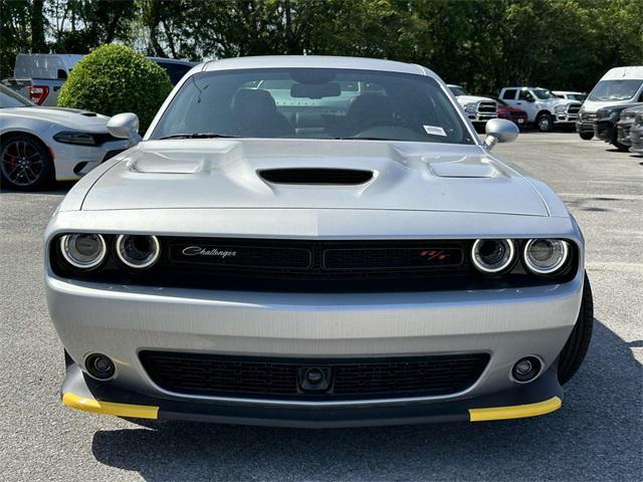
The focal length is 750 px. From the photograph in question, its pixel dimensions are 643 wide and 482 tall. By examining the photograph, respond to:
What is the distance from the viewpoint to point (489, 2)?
118 feet

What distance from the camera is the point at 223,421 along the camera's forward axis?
245cm

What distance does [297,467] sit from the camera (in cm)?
266

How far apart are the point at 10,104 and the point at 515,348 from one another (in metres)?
8.76

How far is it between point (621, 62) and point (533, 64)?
6810 millimetres

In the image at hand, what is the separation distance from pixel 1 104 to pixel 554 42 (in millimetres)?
31748

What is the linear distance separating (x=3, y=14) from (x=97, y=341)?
94.6ft

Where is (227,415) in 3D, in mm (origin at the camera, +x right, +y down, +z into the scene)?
(-307, 570, 2459)

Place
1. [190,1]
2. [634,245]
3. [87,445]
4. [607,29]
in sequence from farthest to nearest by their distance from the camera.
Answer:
[607,29] → [190,1] → [634,245] → [87,445]

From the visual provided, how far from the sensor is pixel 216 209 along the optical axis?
2.49 m

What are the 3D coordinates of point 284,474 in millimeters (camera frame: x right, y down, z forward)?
(-127, 811, 2611)

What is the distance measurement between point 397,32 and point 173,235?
31.5 m

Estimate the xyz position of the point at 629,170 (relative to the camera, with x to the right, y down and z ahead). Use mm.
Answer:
(5242, -1206, 12805)

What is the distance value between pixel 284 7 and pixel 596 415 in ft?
98.4

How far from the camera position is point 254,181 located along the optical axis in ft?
8.95

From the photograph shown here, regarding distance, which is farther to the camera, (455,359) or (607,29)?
(607,29)

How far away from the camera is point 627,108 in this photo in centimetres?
1489

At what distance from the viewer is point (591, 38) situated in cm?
3797

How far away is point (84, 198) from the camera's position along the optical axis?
2.64 meters

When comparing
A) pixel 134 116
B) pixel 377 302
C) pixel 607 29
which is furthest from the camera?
pixel 607 29

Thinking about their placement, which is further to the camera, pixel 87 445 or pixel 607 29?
pixel 607 29

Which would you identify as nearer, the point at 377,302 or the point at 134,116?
the point at 377,302

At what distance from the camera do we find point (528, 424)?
9.87 ft
